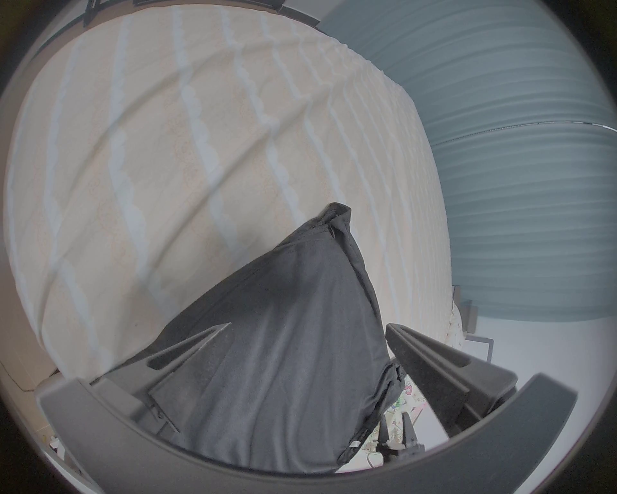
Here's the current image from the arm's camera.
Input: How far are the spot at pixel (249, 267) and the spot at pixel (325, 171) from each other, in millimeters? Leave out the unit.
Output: 154
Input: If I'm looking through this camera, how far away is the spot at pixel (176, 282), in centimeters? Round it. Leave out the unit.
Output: 11
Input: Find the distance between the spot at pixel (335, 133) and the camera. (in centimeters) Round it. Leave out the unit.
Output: 23
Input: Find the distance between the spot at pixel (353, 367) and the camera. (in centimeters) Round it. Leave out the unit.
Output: 24
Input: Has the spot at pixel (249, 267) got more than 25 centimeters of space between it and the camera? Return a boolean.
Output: False
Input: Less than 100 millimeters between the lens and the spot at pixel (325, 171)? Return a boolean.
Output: False
